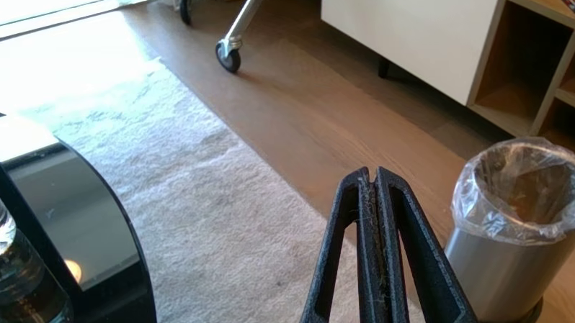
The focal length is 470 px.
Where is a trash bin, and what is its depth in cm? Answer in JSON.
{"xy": [531, 196], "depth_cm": 83.1}
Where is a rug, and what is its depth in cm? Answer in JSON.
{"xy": [230, 229], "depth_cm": 105.2}
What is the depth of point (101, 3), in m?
1.759
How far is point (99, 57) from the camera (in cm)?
152.5
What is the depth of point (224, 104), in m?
1.379
